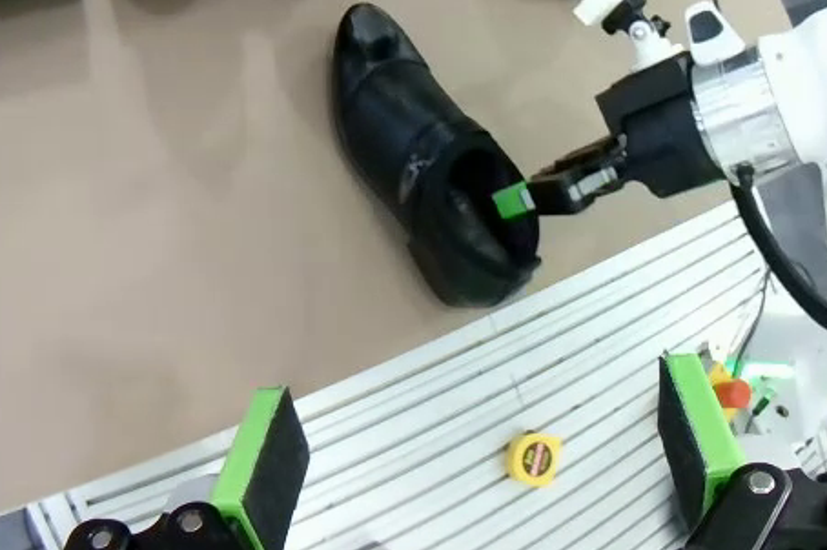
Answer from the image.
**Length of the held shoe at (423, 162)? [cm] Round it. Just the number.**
26

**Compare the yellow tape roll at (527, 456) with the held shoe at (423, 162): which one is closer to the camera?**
held shoe

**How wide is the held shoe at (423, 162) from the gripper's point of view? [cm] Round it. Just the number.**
10

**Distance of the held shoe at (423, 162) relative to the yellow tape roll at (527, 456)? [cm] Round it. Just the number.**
39

